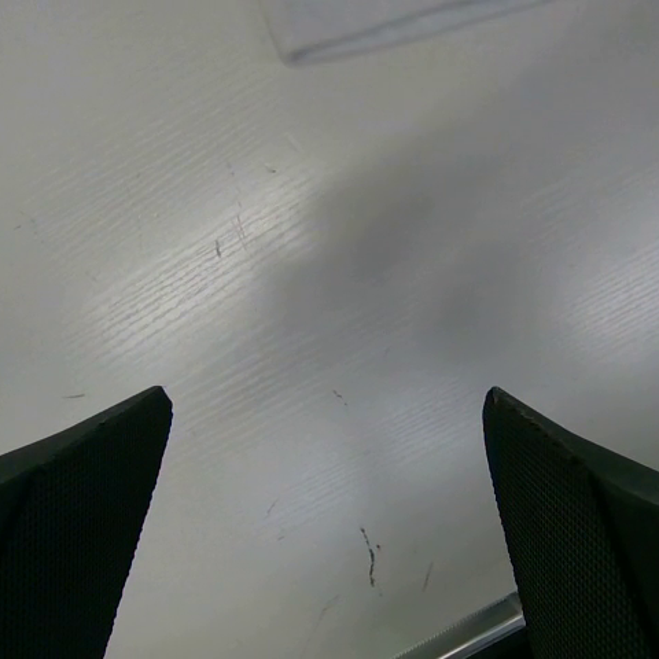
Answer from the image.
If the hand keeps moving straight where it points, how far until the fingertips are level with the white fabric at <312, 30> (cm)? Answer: 20.0 centimetres in the pointing direction.
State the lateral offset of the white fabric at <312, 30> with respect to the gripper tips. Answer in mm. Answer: Should be 12 millimetres left.
